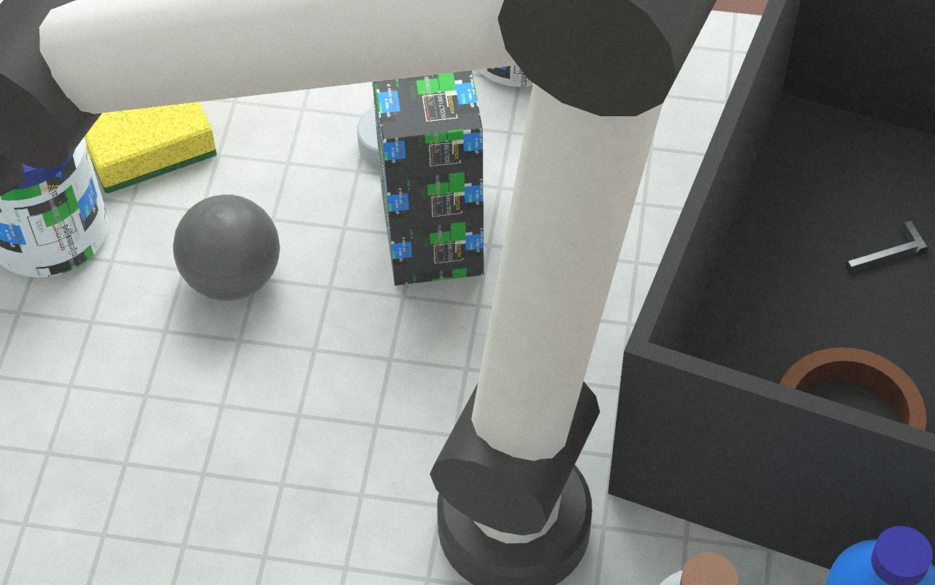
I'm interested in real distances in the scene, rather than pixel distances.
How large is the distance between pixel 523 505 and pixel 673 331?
17.7 cm

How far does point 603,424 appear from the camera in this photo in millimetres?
1169

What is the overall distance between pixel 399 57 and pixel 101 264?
560mm

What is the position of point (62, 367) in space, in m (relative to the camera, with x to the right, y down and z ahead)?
(-0.276, 0.051, 1.200)

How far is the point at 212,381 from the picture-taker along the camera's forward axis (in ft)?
3.912

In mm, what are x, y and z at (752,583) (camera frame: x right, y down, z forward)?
(179, 182, 1102)

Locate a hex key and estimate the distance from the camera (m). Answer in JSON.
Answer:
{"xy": [891, 252], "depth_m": 1.233}

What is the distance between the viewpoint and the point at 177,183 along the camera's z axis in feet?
4.233

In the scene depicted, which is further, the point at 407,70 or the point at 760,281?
the point at 760,281

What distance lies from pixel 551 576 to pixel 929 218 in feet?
1.314

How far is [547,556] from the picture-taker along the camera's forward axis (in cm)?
107.6

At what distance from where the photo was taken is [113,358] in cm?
120.4

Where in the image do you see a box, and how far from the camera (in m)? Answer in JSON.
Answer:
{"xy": [431, 175], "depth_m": 1.140}

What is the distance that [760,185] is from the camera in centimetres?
127.9

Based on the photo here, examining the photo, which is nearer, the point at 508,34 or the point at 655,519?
the point at 508,34

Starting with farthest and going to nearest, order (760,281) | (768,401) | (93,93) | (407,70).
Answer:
(760,281), (768,401), (93,93), (407,70)

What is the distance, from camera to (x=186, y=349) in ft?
3.960

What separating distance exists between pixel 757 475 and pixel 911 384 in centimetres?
16.3

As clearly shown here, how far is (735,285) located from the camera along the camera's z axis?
4.031 ft
